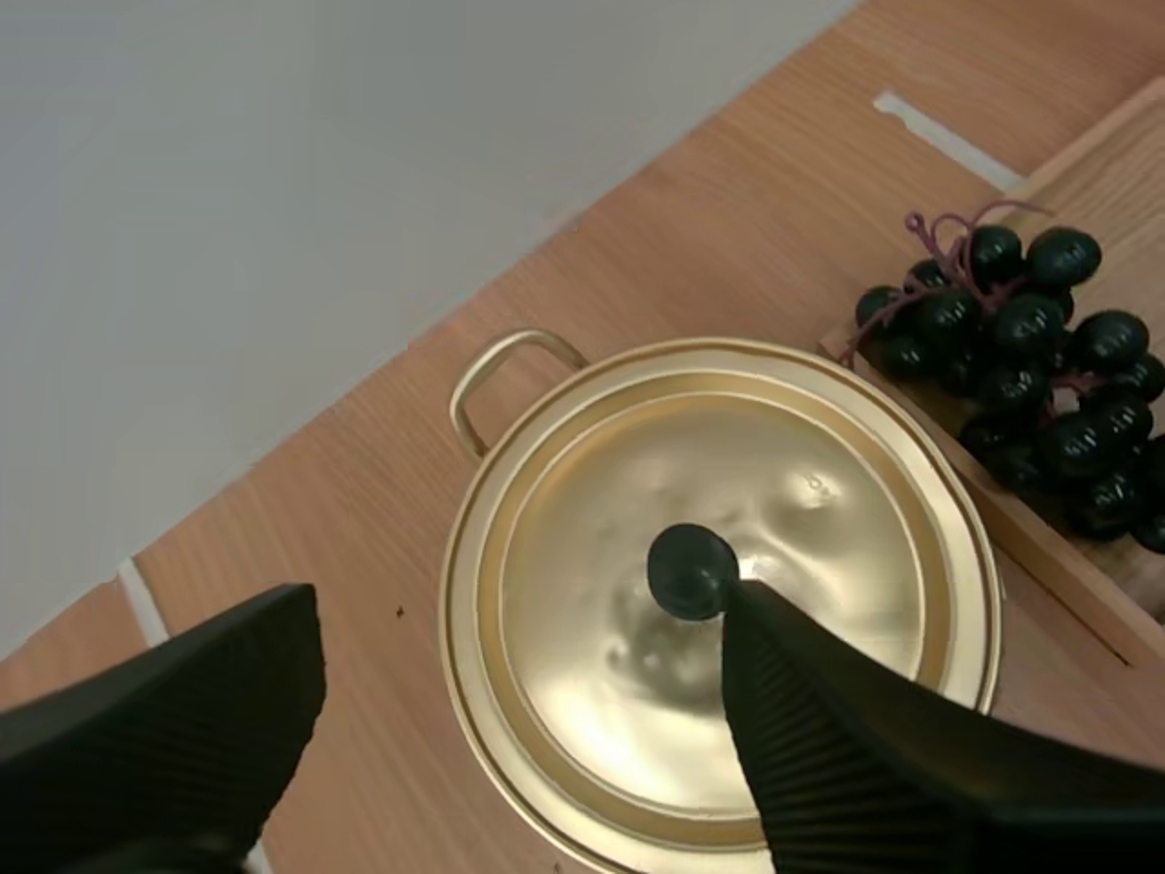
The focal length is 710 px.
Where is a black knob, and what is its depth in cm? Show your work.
Pixel: (694, 565)
Edges: (693, 525), (693, 619)
Size in the image = 619 - 525 = 94 px
Actual size ≈ 2.7 cm
Depth = focal length * actual size / size in the image = 710 * 2.7 / 94 = 20.4 cm
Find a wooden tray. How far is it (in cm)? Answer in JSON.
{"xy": [1102, 186], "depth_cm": 30.7}
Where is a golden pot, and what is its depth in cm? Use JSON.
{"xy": [585, 691], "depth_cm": 21.7}
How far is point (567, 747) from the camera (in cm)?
21.5
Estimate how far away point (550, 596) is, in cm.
23.2
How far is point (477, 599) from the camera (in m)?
0.236
